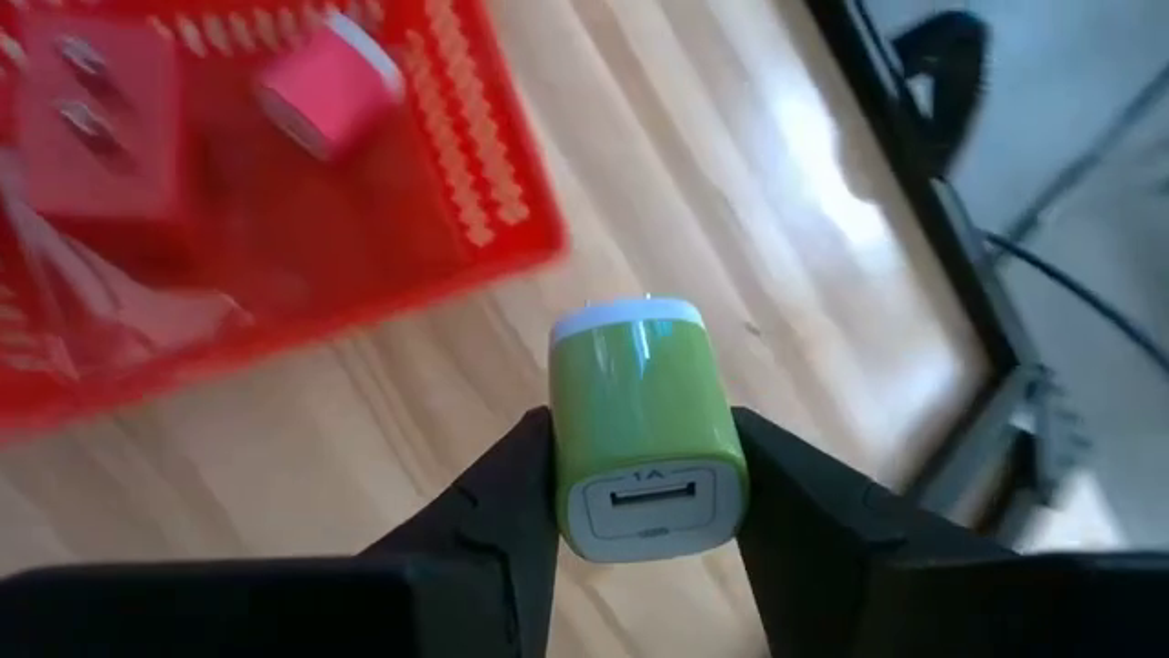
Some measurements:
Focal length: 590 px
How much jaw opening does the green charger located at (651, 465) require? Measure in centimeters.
2.6
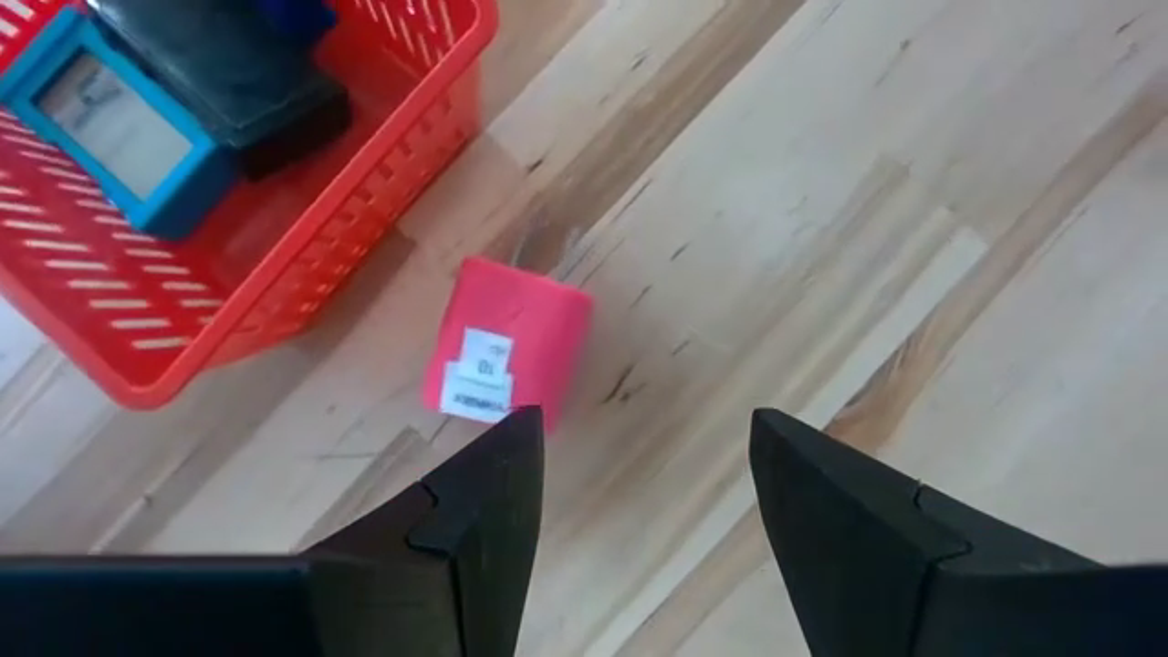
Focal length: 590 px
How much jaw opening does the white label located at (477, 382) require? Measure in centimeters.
1.5
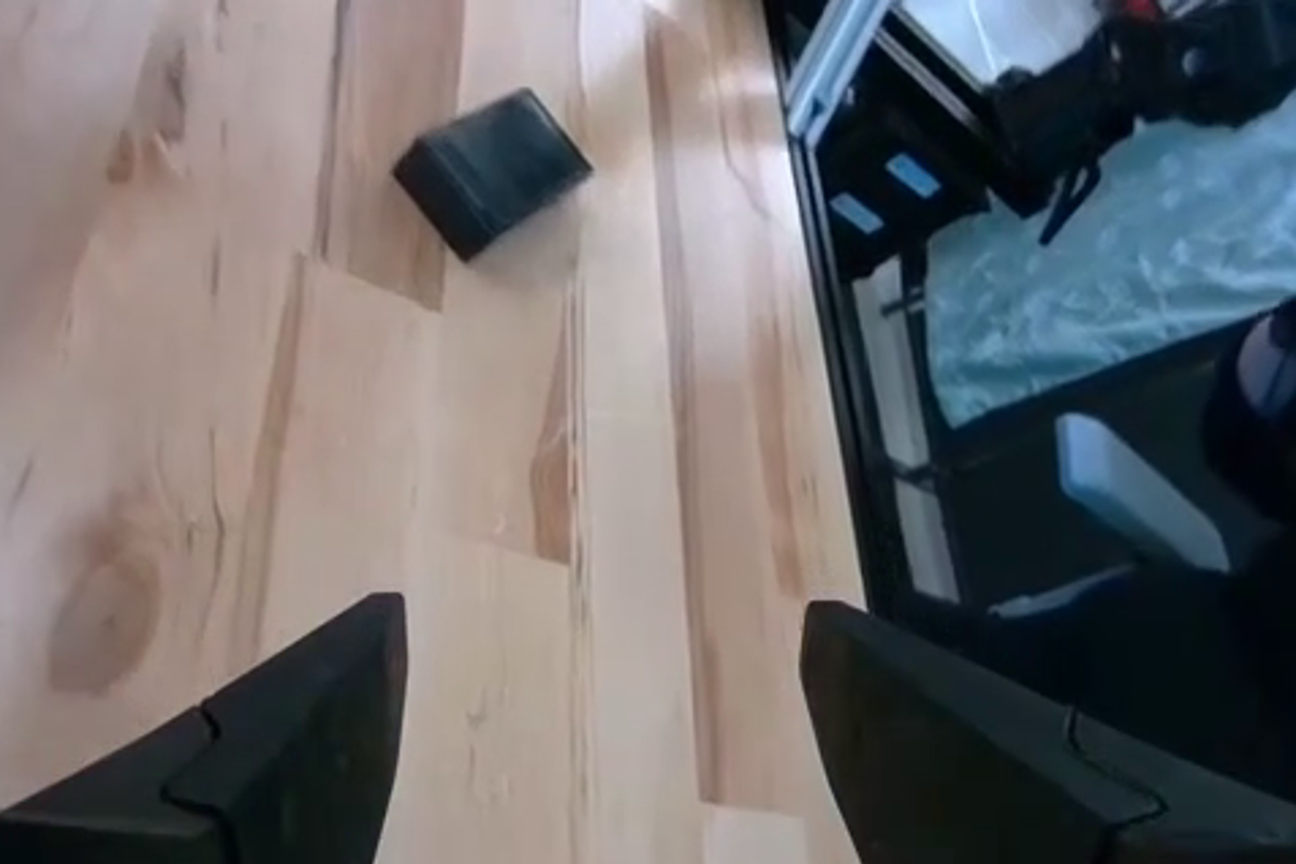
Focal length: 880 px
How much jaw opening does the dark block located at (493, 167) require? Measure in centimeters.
3.4
